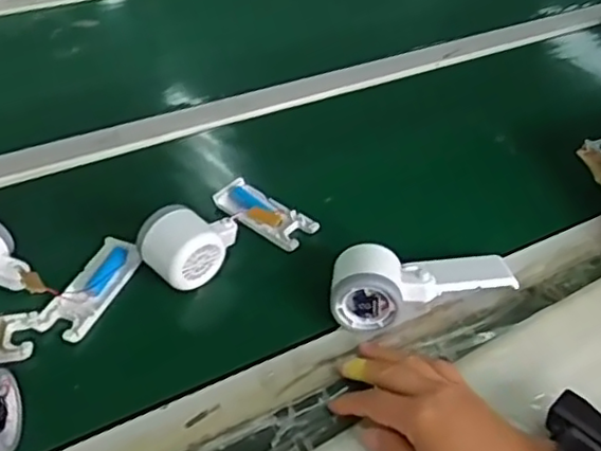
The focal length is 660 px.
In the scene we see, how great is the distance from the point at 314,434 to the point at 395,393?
0.07m

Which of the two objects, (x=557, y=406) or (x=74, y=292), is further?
(x=74, y=292)

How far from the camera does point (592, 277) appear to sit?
1.891ft

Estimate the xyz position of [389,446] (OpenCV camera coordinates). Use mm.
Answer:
(62, 151, 454)

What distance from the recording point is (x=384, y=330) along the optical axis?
1.800ft

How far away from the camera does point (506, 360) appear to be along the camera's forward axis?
526 mm

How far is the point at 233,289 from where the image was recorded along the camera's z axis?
60.5cm

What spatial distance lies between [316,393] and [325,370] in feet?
0.07

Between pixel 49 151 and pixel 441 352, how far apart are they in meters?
0.45

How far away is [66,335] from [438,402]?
0.30 meters

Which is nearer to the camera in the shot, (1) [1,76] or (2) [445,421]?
(2) [445,421]

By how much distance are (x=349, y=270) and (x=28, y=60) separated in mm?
523

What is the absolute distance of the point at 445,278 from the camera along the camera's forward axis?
22.48 inches

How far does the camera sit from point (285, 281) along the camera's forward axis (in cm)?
60.7

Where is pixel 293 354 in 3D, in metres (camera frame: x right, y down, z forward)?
(-0.004, 0.104, 0.542)

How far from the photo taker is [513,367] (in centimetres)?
52.0

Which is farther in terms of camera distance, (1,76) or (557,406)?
(1,76)

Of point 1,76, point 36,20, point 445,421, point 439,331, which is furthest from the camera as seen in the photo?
point 36,20

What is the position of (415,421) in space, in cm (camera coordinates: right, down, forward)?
(7.8, 13.2, 44.3)

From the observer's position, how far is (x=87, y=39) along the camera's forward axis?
854 millimetres

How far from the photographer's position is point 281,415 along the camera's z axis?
0.50m

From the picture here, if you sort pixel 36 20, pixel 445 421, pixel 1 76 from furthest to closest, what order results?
1. pixel 36 20
2. pixel 1 76
3. pixel 445 421

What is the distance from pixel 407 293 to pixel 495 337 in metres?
0.09
